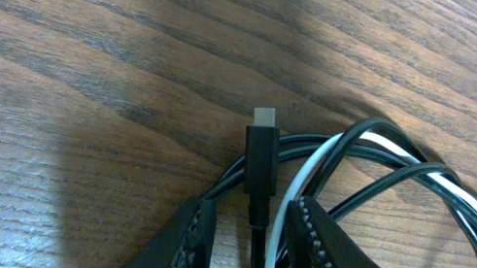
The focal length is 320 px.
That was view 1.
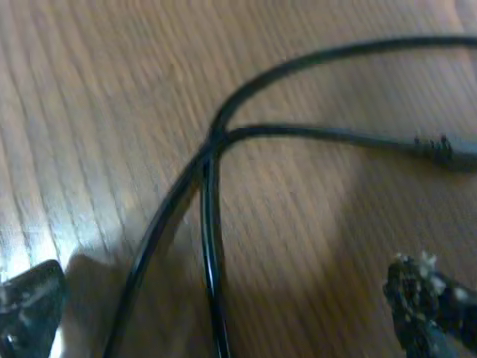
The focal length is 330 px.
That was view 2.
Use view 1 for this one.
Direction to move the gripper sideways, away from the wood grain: right.
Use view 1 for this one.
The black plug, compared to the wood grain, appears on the right side in the image.
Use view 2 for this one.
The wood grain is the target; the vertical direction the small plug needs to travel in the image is up.
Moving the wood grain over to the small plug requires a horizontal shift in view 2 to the right.
